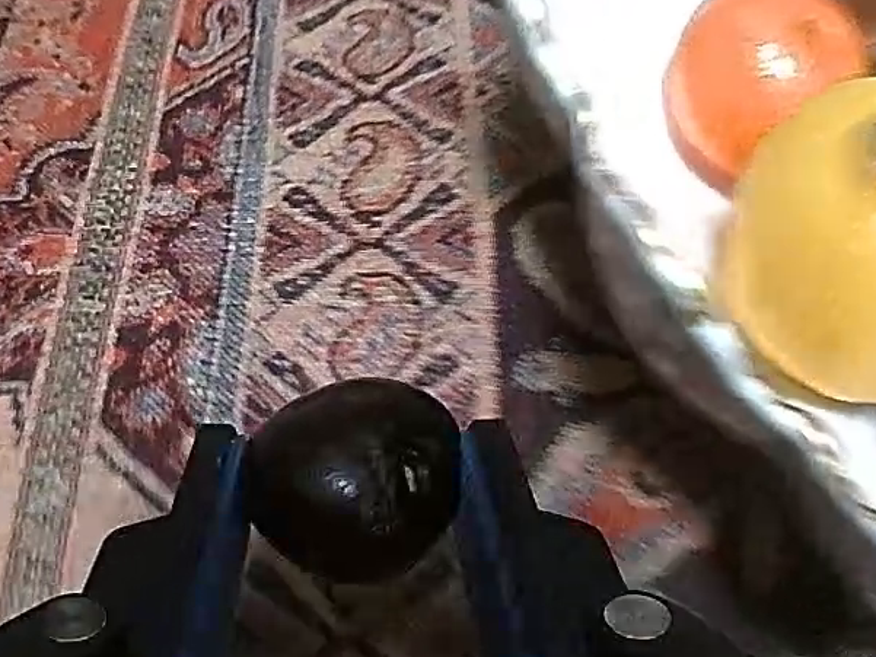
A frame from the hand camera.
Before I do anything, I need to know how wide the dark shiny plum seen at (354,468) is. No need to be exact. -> 3 cm
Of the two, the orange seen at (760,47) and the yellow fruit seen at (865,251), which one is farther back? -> the orange
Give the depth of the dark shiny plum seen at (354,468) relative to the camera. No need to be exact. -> 11 cm
